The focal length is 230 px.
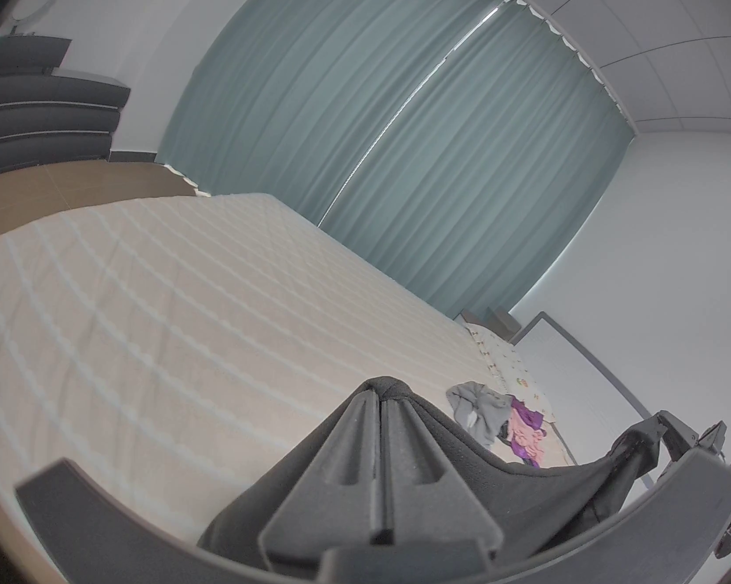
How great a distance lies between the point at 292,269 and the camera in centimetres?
72.6

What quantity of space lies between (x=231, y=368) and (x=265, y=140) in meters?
1.62

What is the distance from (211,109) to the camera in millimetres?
1240

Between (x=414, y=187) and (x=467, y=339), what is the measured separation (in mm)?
1048

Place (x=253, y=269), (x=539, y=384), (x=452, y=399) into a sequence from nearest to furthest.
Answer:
(x=253, y=269) < (x=452, y=399) < (x=539, y=384)

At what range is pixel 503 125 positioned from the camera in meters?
1.18

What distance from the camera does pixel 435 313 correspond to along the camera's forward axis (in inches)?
53.14

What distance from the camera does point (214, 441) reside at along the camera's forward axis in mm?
240

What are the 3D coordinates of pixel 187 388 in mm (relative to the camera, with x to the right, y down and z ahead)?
(-258, 141, 269)

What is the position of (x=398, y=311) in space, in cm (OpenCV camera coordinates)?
(14.4, 8.7, 100.4)

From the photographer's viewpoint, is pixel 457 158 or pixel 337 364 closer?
pixel 337 364

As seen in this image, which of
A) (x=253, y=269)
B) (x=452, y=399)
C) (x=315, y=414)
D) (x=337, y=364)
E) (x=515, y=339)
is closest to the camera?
(x=315, y=414)

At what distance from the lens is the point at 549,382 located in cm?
109.0

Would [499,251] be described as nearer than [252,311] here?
No

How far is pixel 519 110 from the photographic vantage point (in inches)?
43.90

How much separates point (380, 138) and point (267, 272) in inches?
48.37

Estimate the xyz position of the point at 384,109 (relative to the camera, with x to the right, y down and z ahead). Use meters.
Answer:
(0.110, -1.192, 1.218)

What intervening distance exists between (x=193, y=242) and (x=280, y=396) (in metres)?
0.45

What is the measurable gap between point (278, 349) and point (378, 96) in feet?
5.23

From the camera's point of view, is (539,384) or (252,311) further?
(539,384)

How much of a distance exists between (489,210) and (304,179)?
1334 mm

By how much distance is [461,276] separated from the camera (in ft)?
5.46

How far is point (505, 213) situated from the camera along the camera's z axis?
1.44 m
